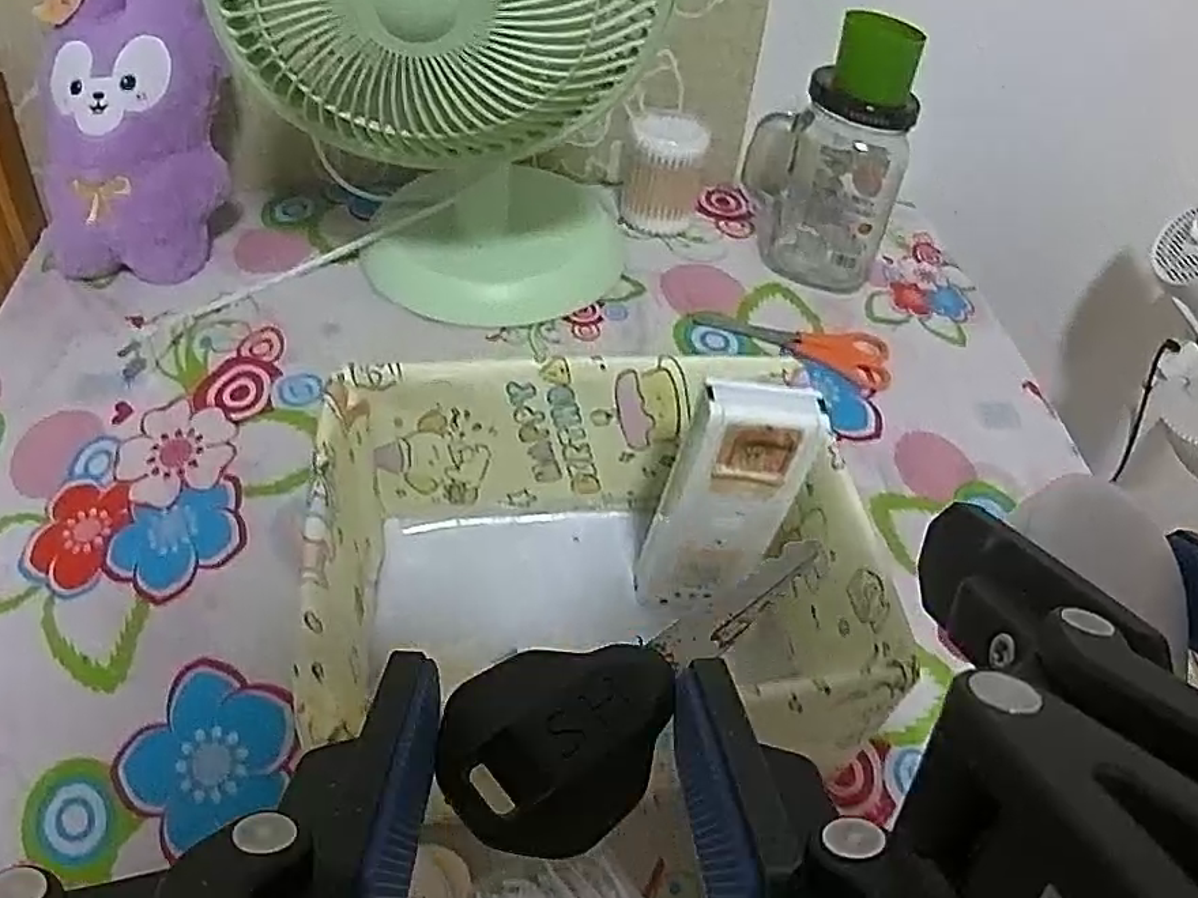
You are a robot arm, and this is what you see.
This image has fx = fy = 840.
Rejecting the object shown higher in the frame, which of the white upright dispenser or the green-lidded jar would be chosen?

The white upright dispenser.

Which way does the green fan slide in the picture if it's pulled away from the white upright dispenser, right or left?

Left.

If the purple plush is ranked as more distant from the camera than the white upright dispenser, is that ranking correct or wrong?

Correct.

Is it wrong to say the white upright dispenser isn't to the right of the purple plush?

Yes.

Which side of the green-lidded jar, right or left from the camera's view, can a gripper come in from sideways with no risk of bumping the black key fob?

Right.

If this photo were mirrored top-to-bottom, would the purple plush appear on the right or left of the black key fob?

Left.

